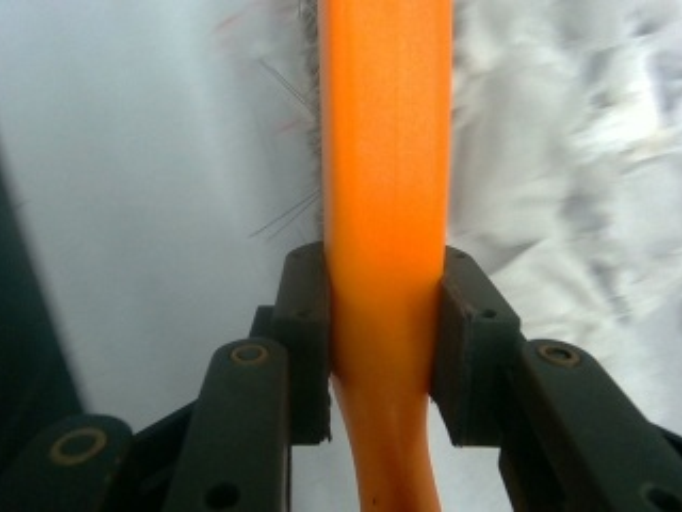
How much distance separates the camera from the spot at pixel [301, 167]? It's about 0.156 metres away.
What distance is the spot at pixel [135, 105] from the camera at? Depth: 0.156 metres.
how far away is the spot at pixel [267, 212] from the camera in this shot Estimated at 0.156 metres.
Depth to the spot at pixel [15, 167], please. Roughly 0.154 metres.
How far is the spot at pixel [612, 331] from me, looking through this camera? Approximately 0.159 metres.
